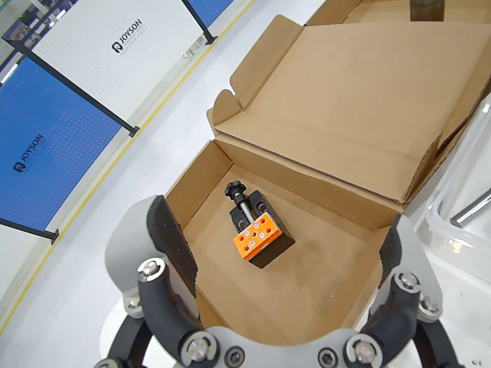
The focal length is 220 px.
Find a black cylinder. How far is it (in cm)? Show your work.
Location: (427, 1)
Endpoints: (409, 1), (444, 1)
Apparent size = 444 - 409 = 35 px
Real size ≈ 5.1 cm
Distance from the camera = focal length * real size / apparent size = 220 * 5.1 / 35 = 32.1 cm
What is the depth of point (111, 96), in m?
2.054
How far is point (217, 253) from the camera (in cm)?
33.6
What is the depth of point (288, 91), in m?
0.353
